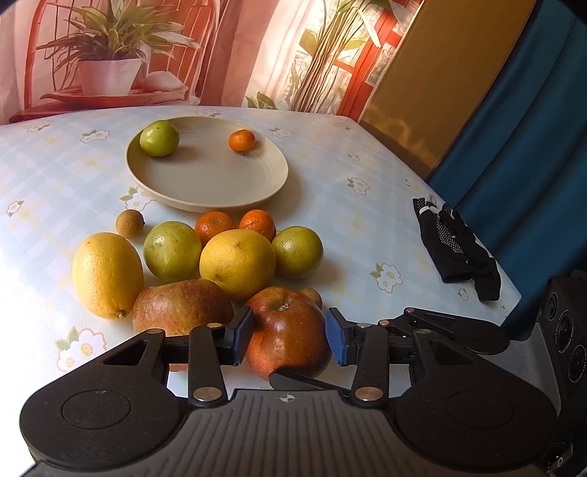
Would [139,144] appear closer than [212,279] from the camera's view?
No

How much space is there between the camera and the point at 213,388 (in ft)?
0.20

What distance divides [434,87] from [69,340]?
95.5 centimetres

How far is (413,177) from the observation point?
531 mm

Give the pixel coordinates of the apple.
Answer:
(288, 330)

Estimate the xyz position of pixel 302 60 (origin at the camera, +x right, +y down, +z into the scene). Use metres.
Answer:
(0.036, -0.461, 0.559)

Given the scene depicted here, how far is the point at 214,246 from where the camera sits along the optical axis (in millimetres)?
185

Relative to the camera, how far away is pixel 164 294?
5.57 inches

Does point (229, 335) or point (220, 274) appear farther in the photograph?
point (220, 274)

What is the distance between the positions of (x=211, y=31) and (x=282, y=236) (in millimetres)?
490

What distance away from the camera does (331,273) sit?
279 millimetres

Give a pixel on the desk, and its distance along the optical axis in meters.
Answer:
(367, 227), 0.350 meters

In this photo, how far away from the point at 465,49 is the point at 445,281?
0.72 meters

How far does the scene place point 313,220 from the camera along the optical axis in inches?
12.70

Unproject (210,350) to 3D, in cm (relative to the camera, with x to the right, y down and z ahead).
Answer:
(-2.5, 3.3, 8.2)

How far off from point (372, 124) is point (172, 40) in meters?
0.64

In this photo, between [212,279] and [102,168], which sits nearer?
[212,279]

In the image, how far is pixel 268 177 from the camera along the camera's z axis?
1.085ft

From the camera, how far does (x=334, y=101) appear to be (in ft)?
2.26
